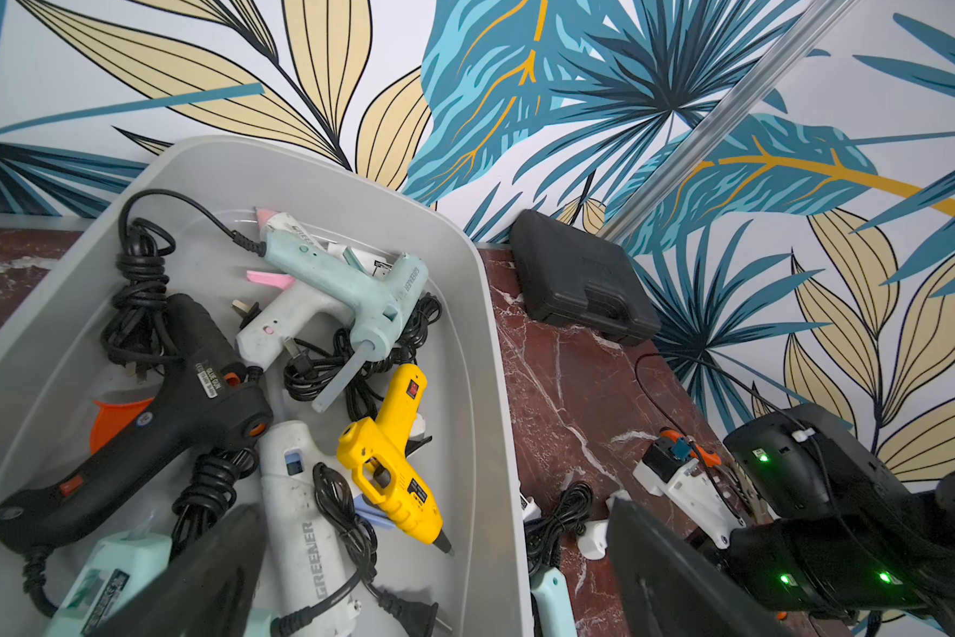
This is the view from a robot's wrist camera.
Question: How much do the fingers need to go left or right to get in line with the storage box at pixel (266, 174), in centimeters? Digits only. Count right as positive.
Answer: -18.0

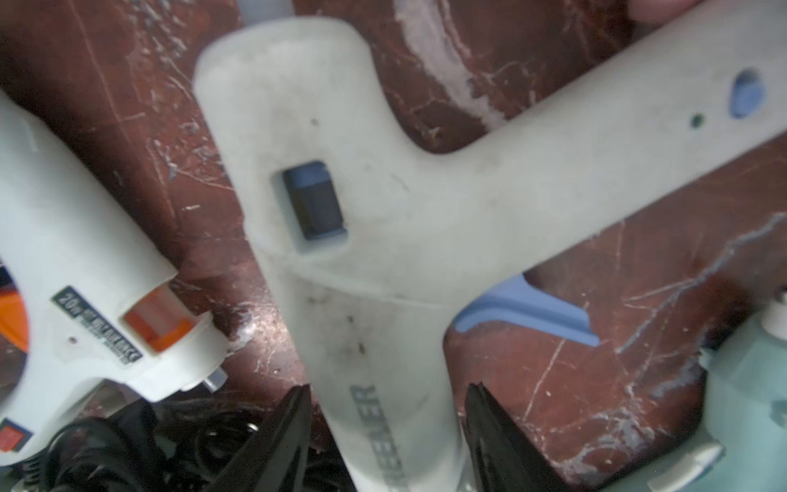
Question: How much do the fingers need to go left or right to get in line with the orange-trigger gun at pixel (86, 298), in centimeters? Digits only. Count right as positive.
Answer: -9.4

